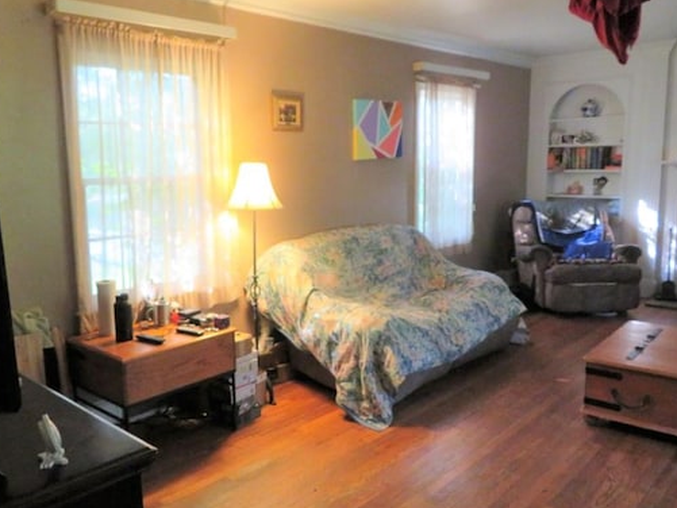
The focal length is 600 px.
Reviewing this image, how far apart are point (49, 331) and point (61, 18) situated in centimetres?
149

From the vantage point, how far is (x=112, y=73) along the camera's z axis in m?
2.99

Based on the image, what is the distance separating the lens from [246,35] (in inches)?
145

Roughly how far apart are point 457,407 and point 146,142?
7.38 feet

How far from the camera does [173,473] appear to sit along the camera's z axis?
267 centimetres

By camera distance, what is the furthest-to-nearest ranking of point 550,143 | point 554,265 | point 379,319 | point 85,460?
point 550,143 > point 554,265 > point 379,319 > point 85,460

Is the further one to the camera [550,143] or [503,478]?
[550,143]

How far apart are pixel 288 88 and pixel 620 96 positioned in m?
3.74

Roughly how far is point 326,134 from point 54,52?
76.2 inches

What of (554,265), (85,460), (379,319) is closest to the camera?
(85,460)

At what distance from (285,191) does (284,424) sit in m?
1.58

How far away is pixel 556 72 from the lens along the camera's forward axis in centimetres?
633

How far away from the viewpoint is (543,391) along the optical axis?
3673mm

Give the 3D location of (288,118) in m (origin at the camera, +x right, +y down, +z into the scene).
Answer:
(-0.33, -0.90, 3.96)

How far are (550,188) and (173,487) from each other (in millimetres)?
5337

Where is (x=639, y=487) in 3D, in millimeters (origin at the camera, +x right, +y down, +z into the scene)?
(1259, 977, 2599)

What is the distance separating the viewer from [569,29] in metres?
4.97

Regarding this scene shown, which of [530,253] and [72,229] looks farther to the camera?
[530,253]

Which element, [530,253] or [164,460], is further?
[530,253]

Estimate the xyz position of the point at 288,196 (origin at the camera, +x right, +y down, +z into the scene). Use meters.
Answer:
(-0.34, -0.39, 4.05)

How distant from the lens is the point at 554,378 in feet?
12.7

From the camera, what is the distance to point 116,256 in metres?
3.08

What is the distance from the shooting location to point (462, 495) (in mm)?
2520
